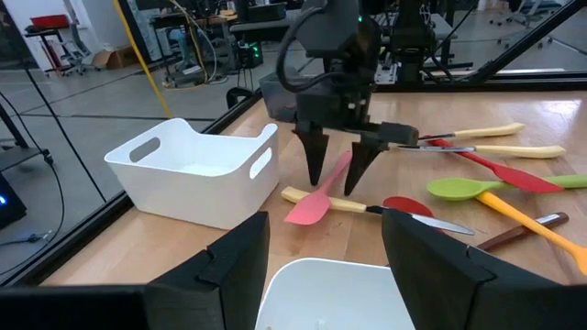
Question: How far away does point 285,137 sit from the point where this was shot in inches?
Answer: 20.9 inches

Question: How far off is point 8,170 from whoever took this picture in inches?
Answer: 92.7 inches

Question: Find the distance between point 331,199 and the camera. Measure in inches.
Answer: 13.5 inches

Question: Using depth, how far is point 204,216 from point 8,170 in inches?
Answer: 117.6 inches

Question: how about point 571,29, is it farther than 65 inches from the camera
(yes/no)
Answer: yes

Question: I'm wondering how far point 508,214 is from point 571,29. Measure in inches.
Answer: 182.9 inches

